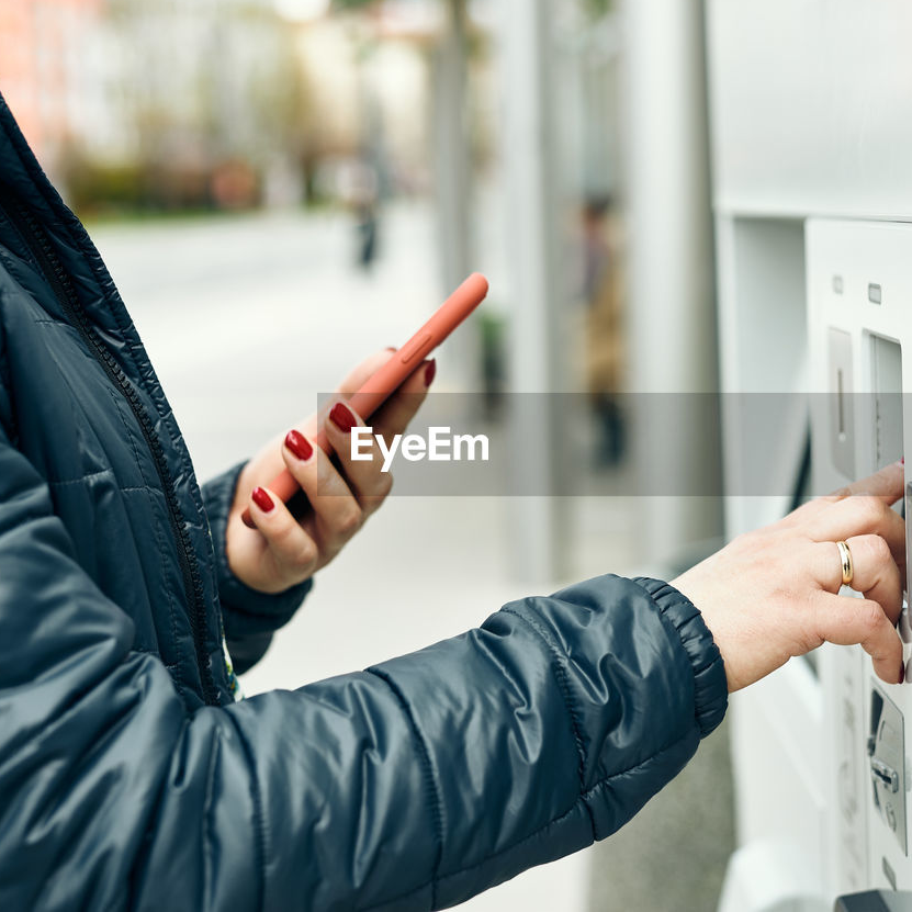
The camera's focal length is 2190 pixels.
how long is the coral smartphone at pixel [397, 370] actually, not in the image 15.0 centimetres.
Camera-to-coral smartphone at pixel [397, 370] range? 96.7 centimetres.
